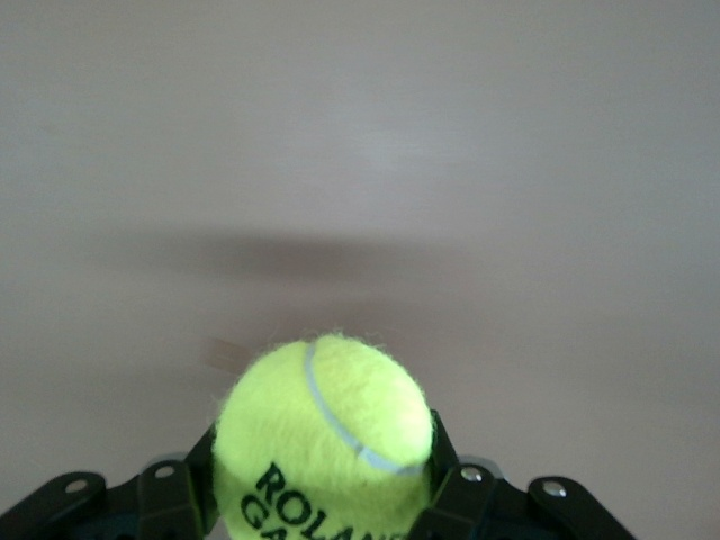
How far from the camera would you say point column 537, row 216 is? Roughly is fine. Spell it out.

thirty-two centimetres

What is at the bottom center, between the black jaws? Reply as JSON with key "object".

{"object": "tennis ball"}

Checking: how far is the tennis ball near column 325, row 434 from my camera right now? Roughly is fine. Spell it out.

eleven centimetres

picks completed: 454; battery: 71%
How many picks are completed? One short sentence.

454 picks are completed.

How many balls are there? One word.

One

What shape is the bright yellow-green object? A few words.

Round, like a sphere.

